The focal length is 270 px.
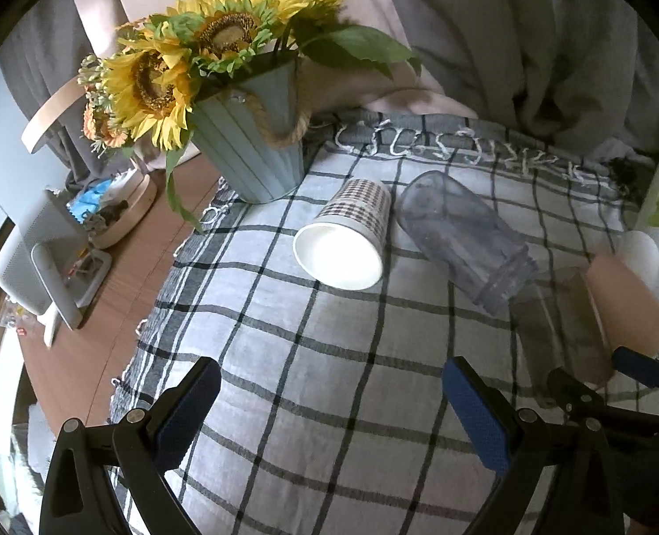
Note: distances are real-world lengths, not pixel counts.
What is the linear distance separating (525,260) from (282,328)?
0.198m

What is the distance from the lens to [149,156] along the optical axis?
472 millimetres

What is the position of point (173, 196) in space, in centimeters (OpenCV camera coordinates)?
(-13.2, -6.2, 19.7)

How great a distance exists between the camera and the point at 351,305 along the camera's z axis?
22.4 centimetres

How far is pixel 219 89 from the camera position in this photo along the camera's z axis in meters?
0.176

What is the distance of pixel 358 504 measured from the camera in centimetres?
13.2

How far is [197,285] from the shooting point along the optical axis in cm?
26.6

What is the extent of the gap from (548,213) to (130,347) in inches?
20.38

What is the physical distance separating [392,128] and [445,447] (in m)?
0.362

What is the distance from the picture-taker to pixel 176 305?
256 mm

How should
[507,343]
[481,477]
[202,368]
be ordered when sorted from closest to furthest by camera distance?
1. [202,368]
2. [481,477]
3. [507,343]

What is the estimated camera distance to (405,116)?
0.327 m

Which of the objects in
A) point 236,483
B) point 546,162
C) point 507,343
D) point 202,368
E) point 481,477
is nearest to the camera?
point 202,368

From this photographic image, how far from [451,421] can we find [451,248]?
0.413ft

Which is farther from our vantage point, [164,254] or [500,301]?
[164,254]

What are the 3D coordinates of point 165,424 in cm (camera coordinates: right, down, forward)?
(-4.9, 4.6, 5.9)

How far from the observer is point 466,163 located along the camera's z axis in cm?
30.2

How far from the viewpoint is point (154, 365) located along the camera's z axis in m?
0.219

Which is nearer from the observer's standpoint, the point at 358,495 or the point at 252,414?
the point at 358,495

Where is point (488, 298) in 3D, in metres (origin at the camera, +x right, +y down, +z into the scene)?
(0.114, 0.021, 0.170)

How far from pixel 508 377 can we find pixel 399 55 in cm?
31.4

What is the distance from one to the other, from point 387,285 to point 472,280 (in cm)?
7.4

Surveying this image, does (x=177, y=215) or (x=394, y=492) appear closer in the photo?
(x=394, y=492)
